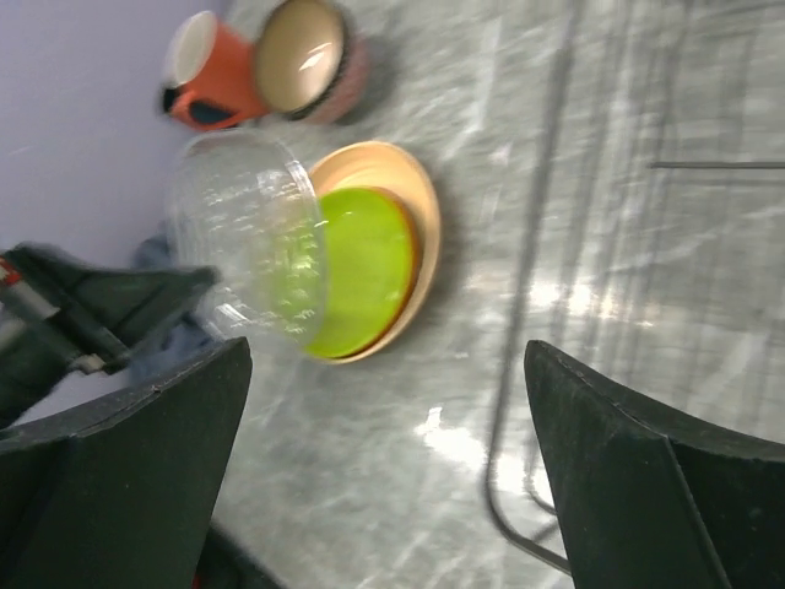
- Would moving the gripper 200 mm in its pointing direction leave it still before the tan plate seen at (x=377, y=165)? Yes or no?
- Yes
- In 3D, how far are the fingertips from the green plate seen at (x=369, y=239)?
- 281 mm
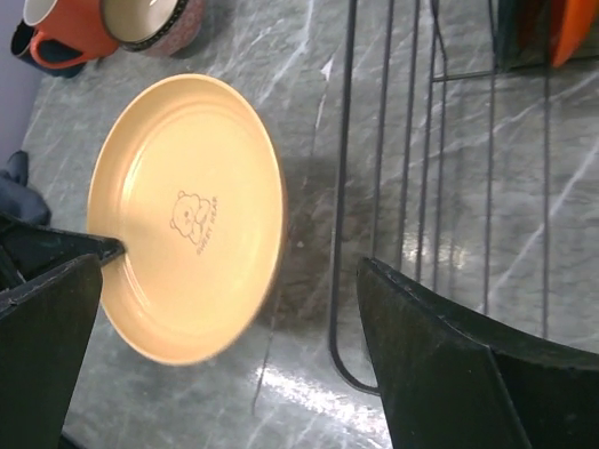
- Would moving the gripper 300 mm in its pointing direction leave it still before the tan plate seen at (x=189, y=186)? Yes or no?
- No
